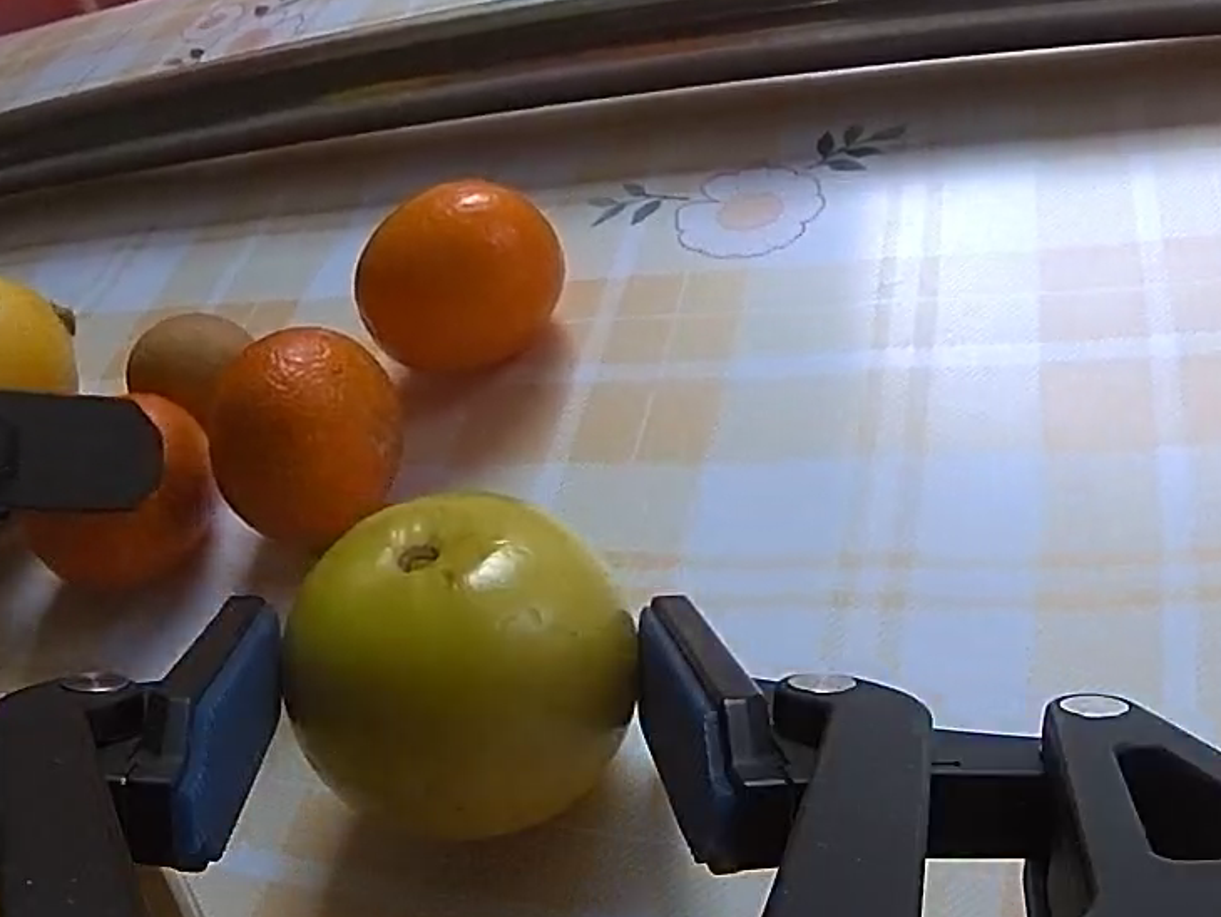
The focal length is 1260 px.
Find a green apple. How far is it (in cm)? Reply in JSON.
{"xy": [460, 665], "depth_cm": 12.9}
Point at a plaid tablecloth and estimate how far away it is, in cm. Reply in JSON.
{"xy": [1188, 422], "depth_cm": 17.1}
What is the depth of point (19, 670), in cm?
23.0
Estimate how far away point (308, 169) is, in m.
0.333
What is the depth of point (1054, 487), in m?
0.174
